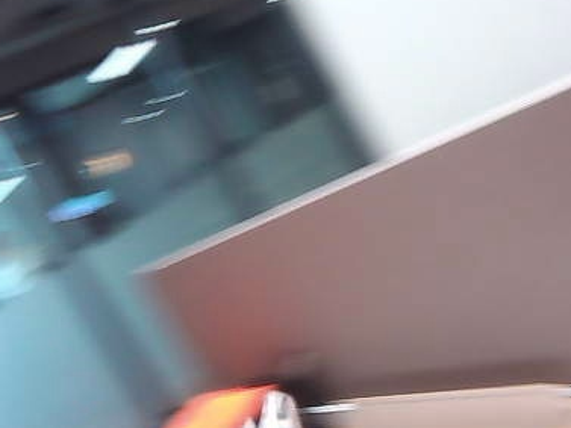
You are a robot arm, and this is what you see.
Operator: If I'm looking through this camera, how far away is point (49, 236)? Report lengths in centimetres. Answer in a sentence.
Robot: In camera coordinates, point (49, 236) has a depth of 392.3 cm.
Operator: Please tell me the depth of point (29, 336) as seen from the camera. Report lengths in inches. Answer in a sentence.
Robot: Looking through the camera, point (29, 336) is about 148.8 in away.
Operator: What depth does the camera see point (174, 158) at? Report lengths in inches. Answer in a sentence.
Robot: Point (174, 158) appears at a camera distance of 165.6 in.
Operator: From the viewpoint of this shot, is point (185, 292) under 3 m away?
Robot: Yes
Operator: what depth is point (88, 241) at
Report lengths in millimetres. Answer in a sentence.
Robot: Measured from the camera, point (88, 241) is 3981 mm away.
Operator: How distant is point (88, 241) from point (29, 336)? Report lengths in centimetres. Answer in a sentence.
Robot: Measured in 3D, the distance from point (29, 336) to point (88, 241) is 58.5 cm.
